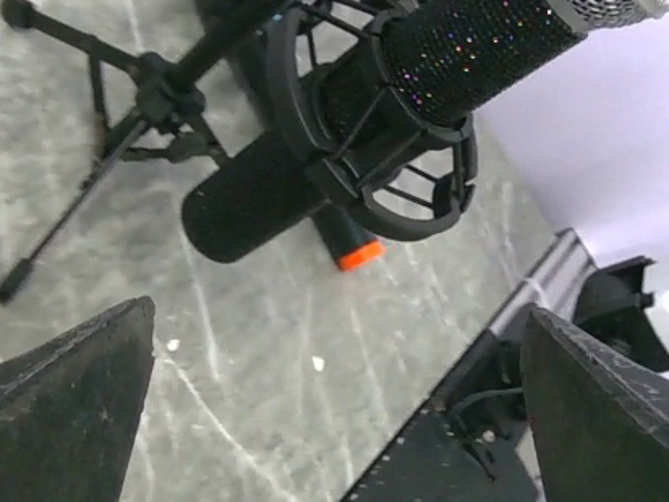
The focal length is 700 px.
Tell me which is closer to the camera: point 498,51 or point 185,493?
point 498,51

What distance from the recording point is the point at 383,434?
47.6 cm

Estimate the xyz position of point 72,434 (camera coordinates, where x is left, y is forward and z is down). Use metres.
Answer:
(0.040, 0.110, 0.028)

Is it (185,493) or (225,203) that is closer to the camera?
(225,203)

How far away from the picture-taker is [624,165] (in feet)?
2.507

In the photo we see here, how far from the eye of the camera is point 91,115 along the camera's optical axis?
414 mm

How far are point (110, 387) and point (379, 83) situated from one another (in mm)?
130

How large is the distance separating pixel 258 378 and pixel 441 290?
0.720 feet

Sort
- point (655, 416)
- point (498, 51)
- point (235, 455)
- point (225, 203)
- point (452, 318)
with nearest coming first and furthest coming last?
point (655, 416) < point (498, 51) < point (225, 203) < point (235, 455) < point (452, 318)

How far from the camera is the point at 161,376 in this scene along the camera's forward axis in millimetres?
379

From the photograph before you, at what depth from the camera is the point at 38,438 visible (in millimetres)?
99

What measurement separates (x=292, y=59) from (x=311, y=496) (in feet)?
0.926

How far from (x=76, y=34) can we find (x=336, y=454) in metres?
0.287

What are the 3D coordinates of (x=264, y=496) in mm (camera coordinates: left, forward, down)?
(38, 393, 136)

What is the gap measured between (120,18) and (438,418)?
1.169 ft

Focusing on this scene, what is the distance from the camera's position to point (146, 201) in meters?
0.418

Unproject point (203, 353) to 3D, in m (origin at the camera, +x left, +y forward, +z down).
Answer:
(0.074, 0.403, 0.058)

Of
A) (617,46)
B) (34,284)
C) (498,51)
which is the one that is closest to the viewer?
(498,51)

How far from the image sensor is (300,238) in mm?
497

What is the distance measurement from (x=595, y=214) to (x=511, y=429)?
0.347 meters

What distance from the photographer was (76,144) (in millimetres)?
401

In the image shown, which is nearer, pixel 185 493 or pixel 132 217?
pixel 185 493

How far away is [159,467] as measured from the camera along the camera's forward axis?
1.175 feet
